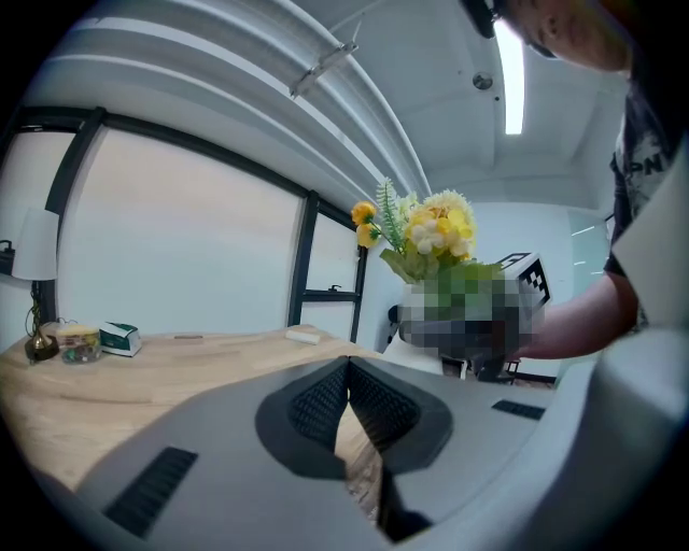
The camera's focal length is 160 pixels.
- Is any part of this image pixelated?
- Yes, a patch right of center is heavily pixelated.
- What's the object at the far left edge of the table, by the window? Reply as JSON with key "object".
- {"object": "table lamp"}
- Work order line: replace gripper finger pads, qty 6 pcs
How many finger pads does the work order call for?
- It calls for 6 pcs.
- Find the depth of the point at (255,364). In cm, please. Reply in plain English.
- The point at (255,364) is at a depth of 44.9 centimeters.
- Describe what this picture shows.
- A fisheye view over a gripper shows a wooden table with a lamp and small items on the left, and a person on the right beside a bunch of yellow and white flowers with a pixelated area below them.
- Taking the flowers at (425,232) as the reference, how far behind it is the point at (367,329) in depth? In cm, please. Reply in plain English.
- Subtracting the depth of the flowers at (425,232) from that of the point at (367,329) gives 166.4 centimeters.
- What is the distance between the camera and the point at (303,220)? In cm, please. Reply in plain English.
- Looking through the camera, the point at (303,220) is about 122.9 centimeters away.
